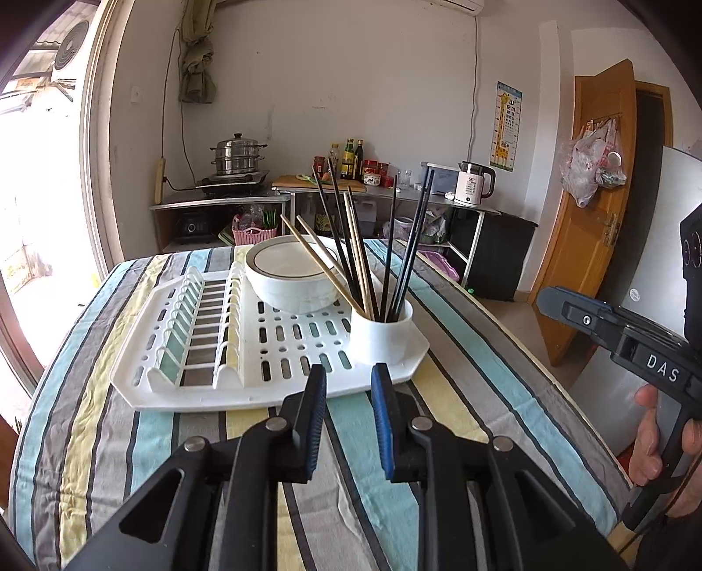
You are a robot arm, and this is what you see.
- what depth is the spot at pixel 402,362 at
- approx. 0.30 m
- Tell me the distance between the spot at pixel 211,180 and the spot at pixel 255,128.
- approx. 0.51 m
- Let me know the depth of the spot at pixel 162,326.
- approx. 0.31 m
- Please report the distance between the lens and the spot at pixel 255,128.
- approx. 1.28 m
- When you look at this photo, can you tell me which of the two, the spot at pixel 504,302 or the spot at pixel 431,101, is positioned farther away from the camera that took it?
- the spot at pixel 504,302
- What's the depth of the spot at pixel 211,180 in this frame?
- approx. 1.06 m
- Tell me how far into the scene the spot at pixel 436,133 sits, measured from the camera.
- approx. 1.38 m
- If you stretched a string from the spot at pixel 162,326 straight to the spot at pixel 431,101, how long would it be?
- approx. 1.77 m
